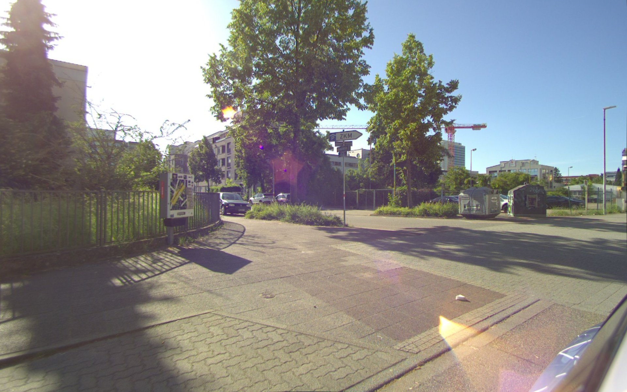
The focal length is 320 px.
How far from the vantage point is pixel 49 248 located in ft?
18.2

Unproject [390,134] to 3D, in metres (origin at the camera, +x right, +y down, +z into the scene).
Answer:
(4.93, -3.41, 19.73)

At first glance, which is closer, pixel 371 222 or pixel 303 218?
pixel 303 218

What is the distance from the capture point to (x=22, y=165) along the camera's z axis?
11625 millimetres

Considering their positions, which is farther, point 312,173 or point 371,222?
point 312,173

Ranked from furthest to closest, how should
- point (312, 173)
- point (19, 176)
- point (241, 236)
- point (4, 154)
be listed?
point (312, 173) → point (19, 176) → point (4, 154) → point (241, 236)

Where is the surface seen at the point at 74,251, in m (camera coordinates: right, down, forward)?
(-4.18, 1.02, 5.78)

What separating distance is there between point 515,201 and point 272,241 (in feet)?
55.0

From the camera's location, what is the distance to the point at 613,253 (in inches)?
293

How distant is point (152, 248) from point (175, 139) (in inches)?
231

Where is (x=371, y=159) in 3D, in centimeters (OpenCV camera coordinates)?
(877, -442, 4607)

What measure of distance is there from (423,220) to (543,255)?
8511 mm

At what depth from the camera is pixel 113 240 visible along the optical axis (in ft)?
21.4

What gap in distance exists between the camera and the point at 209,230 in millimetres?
10160

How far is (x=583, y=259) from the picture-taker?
6.81 meters

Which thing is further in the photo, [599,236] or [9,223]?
[599,236]

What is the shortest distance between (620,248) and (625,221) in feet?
31.0

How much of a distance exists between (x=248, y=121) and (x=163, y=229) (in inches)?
354

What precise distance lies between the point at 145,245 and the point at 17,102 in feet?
39.3

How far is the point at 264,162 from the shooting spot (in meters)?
38.7

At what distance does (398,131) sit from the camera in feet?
65.5

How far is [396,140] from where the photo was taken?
18573 millimetres

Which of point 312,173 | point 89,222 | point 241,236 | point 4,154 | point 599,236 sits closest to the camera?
point 89,222
